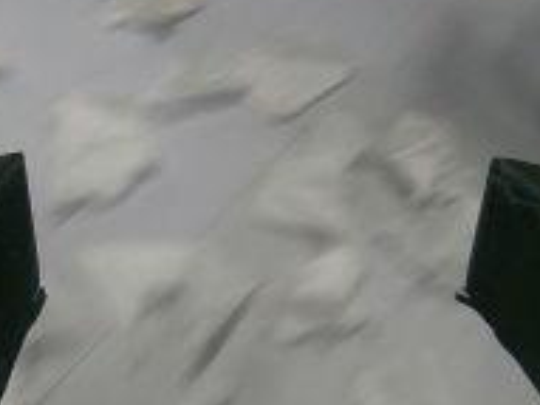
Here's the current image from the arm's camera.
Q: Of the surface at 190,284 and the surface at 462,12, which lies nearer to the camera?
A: That would be the surface at 190,284.
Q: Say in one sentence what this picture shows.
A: A blurry view between two dark gripper fingers shows several pale, crumpled-looking pieces scattered over a light grey surface.
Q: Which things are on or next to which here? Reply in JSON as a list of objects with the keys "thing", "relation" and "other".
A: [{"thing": "pale scraps", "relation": "on", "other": "light grey surface"}]
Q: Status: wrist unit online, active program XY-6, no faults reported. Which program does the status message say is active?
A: The active program is XY-6.
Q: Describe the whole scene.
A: Several whitish, irregular pieces lie scattered over a pale grey surface, and the image is smeared by motion blur. A dark gripper finger comes in at the left edge and another at the right. The upper right corner is darker, as if in shadow.
